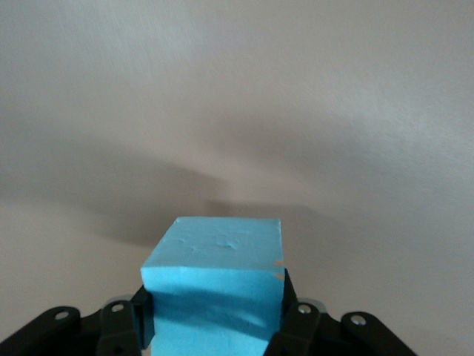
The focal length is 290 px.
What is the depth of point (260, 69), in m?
0.198
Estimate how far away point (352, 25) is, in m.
0.191
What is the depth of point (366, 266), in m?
0.254
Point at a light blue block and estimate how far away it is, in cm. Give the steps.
Location: (212, 274)
Edges: (144, 286), (283, 286)
Size in pixels = 283 - 144 = 139 px
True size ≈ 5.9 cm
Distance from the camera = focal length · true size / size in pixels = 290 · 5.9 / 139 = 12.3 cm
